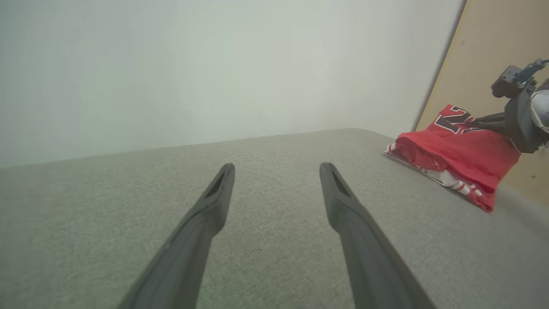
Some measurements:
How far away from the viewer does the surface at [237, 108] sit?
51.7 centimeters
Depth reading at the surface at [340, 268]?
14.7 centimeters
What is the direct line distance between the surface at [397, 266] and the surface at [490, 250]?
24.1 centimeters
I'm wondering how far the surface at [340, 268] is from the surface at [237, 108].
44.9 centimeters
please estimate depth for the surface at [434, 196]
27.7 centimeters
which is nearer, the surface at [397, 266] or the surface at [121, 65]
the surface at [397, 266]
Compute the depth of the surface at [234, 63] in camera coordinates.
46.6 centimeters
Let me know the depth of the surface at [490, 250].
20.2 centimeters
